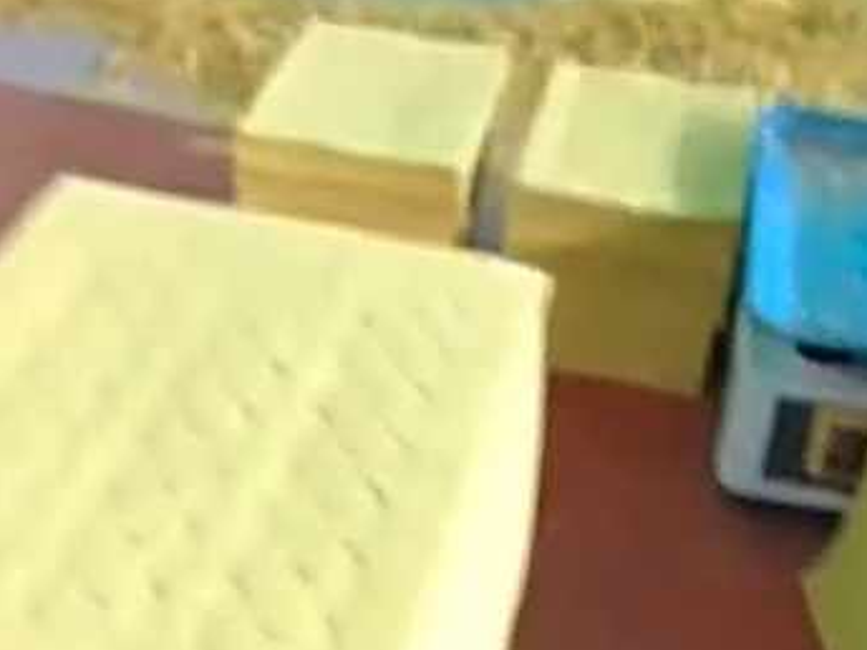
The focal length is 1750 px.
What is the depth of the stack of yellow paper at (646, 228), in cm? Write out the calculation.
Edges: (646, 72), (598, 378)
True size ≈ 17.1 cm
Apparent size = √((646 − 598)² + (378 − 72)²) = 310 px
Depth = focal length × true size / apparent size = 1750 × 17.1 / 310 = 96.5 cm
